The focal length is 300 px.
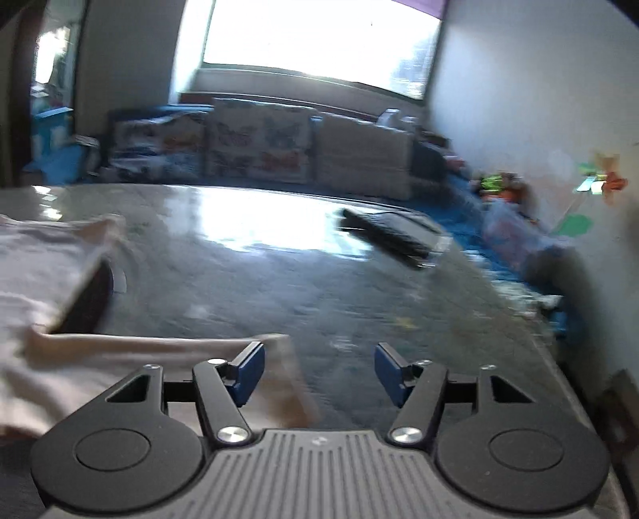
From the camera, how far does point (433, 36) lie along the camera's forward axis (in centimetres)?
197.6

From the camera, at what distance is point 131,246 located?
0.303 metres

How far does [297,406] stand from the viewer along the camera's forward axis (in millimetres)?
189

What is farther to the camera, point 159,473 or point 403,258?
point 403,258

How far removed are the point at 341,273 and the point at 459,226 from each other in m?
1.393

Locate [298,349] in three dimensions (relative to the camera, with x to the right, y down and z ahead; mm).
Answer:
(-16, 58, 234)

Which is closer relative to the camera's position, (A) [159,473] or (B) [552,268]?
(A) [159,473]

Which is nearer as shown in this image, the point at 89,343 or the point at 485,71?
the point at 89,343

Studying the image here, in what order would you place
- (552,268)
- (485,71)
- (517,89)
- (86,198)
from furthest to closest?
(485,71)
(517,89)
(552,268)
(86,198)

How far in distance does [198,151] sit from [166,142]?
0.207 metres

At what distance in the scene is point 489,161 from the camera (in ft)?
5.350

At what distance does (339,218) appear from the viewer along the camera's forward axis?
0.467 m

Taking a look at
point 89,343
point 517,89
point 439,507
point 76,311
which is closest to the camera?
point 439,507

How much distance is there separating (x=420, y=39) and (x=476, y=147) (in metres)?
1.352

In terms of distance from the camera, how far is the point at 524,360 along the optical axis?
0.263 metres

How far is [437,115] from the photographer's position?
2200 millimetres

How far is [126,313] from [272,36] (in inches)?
105.91

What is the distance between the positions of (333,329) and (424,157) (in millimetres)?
1884

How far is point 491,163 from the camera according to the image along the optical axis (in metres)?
1.607

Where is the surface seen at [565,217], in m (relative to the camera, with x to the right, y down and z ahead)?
(1.101, -0.262, 0.968)

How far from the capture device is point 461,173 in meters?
1.867

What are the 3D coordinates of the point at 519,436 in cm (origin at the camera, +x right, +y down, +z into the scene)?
(4.4, 3.5, 4.7)

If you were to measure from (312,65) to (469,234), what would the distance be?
1950mm
